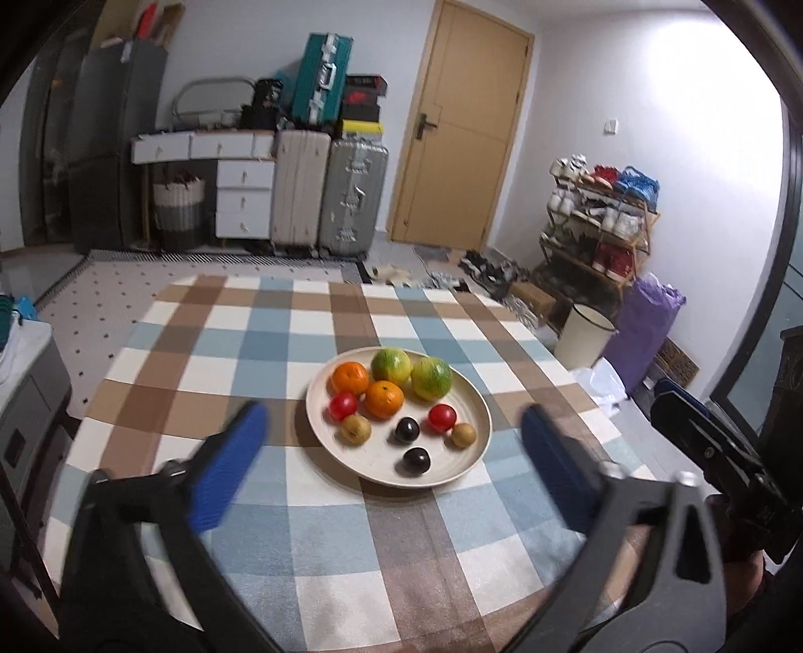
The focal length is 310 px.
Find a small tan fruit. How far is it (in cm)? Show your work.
Pixel: (355, 429)
Edge pixels: (344, 418), (366, 440)
Size in the image = sqrt((366 - 344)^2 + (440 - 418)^2) = 31 px
Actual size ≈ 2.9 cm
Distance from the camera = focal length * actual size / size in the image = 310 * 2.9 / 31 = 29.0 cm
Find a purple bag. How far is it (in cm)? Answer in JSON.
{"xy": [651, 305], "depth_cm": 102.6}
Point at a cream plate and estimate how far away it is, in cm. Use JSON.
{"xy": [377, 459], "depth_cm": 27.6}
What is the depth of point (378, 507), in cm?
23.3
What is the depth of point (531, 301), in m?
1.59
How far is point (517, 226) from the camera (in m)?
2.44
